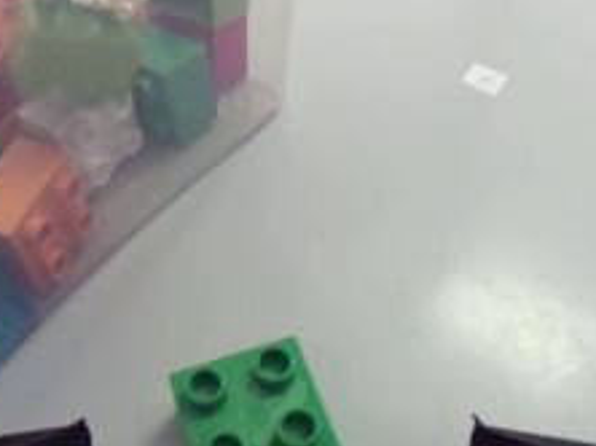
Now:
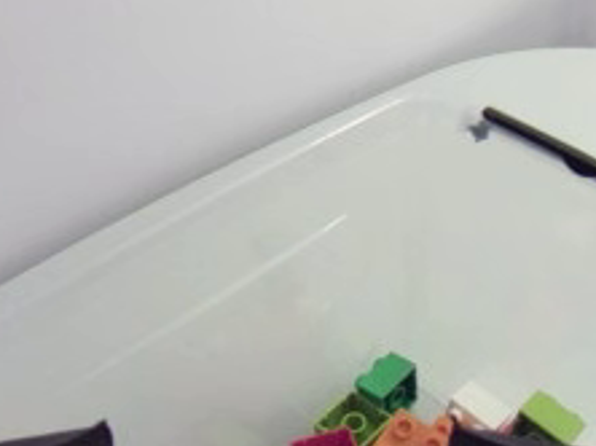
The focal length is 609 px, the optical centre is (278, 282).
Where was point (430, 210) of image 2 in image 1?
out of view
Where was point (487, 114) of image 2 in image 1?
out of view
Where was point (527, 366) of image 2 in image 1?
out of view
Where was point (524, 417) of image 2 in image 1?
out of view
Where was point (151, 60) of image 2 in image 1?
out of view
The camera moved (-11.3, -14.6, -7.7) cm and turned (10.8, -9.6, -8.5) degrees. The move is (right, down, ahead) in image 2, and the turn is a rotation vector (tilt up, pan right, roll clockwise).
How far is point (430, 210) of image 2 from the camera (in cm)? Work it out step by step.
Same point in image 1: out of view, so can't triangulate
Depth by eye ~ 29.6 cm
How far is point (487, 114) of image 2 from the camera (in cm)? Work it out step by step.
Same point in image 1: out of view, so can't triangulate
Depth by eye ~ 24.8 cm
